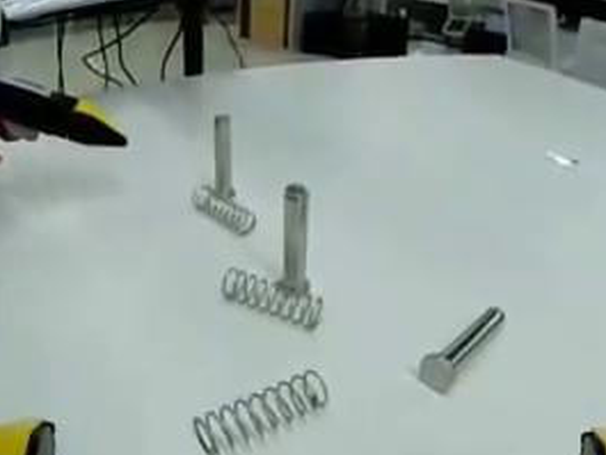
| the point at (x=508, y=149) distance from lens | 46.9 cm |
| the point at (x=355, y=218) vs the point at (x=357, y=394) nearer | the point at (x=357, y=394) |
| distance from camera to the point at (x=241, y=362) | 20.7 cm |
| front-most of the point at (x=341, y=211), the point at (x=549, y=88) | the point at (x=341, y=211) |
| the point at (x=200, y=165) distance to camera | 39.5 cm |
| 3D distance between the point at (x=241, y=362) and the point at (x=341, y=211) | 15.5 cm |
